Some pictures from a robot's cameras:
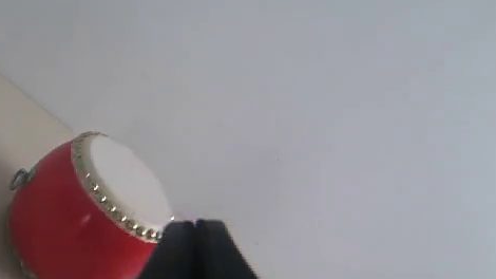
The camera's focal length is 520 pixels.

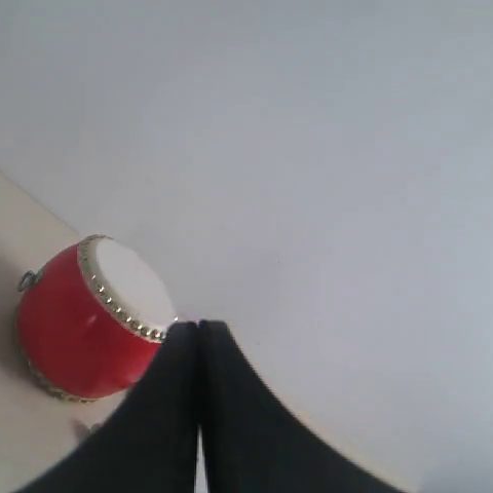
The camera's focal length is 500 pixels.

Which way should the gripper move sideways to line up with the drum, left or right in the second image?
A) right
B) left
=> B
